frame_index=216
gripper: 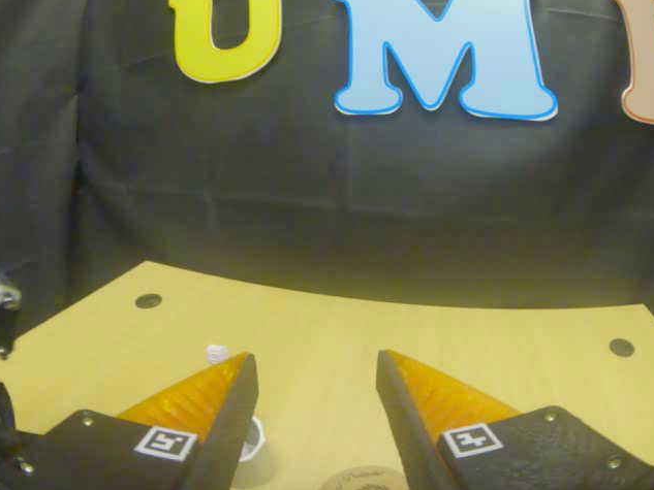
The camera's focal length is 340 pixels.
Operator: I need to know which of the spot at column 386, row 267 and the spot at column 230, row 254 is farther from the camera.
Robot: The spot at column 230, row 254.
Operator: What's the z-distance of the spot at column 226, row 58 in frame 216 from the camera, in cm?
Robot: 59.1 cm.
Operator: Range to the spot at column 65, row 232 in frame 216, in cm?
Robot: 83.6 cm.
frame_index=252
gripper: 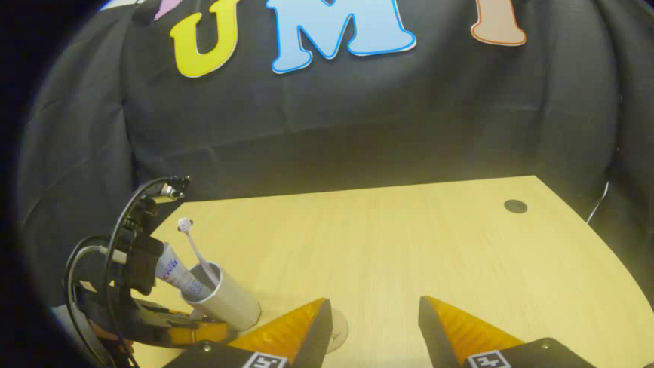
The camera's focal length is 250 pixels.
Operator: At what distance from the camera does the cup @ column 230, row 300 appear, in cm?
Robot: 28.5 cm.
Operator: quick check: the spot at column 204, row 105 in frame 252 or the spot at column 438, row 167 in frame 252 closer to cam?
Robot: The spot at column 438, row 167 in frame 252.
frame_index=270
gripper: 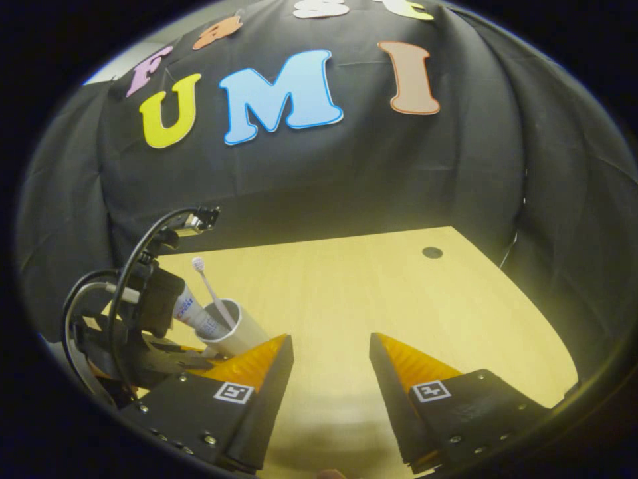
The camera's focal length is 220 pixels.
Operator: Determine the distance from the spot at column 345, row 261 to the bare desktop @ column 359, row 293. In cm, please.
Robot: 13.8 cm.
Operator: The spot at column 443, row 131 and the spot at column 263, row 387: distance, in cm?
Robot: 67.5 cm.
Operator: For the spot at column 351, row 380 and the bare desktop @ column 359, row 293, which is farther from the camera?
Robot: The bare desktop @ column 359, row 293.
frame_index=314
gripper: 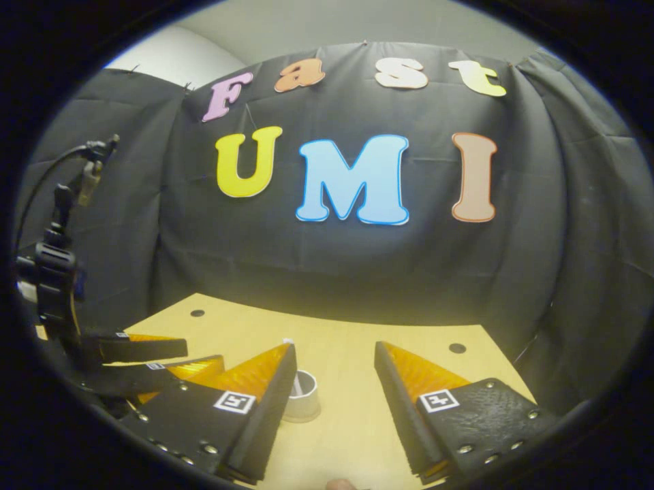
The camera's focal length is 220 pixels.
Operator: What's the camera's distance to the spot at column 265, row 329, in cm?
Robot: 64.7 cm.
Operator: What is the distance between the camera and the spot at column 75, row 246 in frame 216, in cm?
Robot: 87.3 cm.
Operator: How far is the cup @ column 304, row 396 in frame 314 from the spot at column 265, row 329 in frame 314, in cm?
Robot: 41.5 cm.
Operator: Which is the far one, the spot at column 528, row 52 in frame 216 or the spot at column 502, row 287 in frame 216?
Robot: The spot at column 502, row 287 in frame 216.
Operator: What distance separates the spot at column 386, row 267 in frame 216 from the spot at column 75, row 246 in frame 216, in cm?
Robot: 97.2 cm.
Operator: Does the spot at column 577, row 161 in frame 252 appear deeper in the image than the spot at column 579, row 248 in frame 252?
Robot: Yes.
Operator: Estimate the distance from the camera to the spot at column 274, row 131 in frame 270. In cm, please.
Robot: 53.4 cm.
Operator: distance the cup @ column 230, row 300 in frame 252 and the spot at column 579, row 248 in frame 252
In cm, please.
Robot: 58.9 cm.
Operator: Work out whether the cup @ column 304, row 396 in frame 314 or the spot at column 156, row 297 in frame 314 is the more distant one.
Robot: The spot at column 156, row 297 in frame 314.
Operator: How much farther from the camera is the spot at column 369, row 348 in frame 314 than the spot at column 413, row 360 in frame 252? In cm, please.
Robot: 34.7 cm.
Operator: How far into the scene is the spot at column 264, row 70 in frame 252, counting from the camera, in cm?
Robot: 59.9 cm.
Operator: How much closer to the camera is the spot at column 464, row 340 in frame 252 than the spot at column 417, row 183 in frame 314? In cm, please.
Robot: 52.7 cm.
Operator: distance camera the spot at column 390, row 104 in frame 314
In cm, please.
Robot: 61.0 cm.
